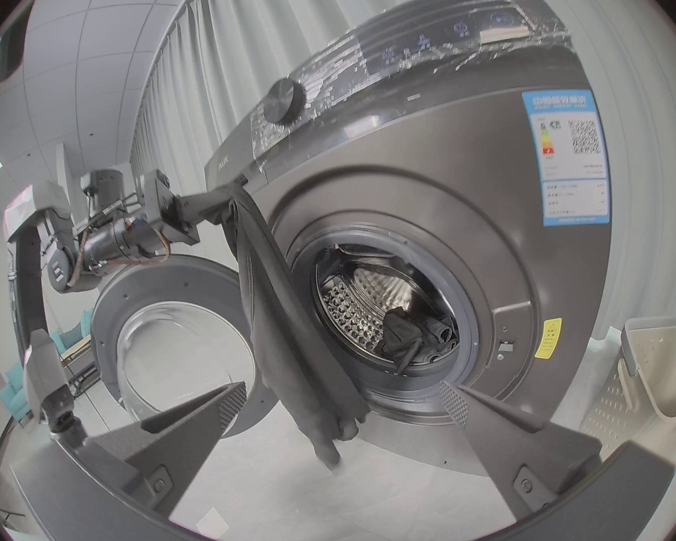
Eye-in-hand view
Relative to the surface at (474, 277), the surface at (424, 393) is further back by 102 millimeters.
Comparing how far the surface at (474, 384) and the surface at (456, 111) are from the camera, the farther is the surface at (474, 384).
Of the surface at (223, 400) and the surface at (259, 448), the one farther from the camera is the surface at (259, 448).
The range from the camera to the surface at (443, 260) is 206 millimeters.
